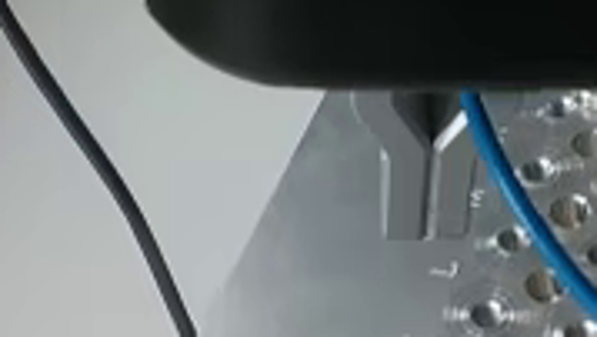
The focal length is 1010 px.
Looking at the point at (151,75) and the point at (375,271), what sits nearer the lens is the point at (375,271).
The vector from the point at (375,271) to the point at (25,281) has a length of 40.0 inches.
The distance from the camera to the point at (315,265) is 9.1 inches.
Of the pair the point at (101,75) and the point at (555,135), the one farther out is the point at (101,75).
